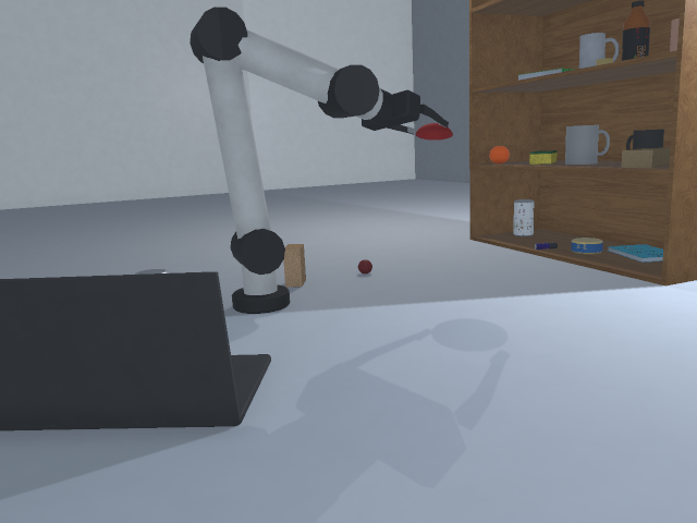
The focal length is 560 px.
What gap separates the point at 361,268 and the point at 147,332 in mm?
898

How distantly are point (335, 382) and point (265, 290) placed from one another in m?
0.442

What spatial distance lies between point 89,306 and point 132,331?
5.7 cm

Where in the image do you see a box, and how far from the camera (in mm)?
[294,265], 1431 mm

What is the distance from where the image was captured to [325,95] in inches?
45.08

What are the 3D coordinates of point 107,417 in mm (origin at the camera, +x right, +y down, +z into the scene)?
(-313, 203, 732)

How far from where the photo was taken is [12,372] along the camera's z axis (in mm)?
709

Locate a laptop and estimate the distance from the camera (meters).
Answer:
(120,354), 0.693 meters

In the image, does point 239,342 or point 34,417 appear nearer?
point 34,417

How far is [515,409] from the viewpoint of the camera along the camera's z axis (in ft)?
2.433

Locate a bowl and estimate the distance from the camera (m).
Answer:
(433,132), 1.416 m

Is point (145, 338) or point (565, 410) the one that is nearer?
point (145, 338)

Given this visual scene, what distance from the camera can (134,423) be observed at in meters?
0.734

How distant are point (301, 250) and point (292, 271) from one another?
0.060m

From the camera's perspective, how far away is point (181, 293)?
65.7 centimetres

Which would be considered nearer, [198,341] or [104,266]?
[198,341]

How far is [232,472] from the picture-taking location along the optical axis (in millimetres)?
627

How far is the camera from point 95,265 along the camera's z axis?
1.856 metres

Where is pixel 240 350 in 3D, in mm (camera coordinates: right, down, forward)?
(-193, 158, 1007)

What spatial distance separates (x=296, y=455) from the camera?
25.74 inches
